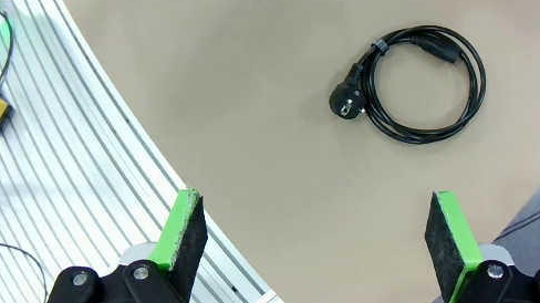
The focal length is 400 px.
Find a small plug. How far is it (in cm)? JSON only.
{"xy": [348, 101], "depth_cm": 43.5}
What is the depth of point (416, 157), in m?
0.452
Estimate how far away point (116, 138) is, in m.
0.618
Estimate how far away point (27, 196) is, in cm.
59.5
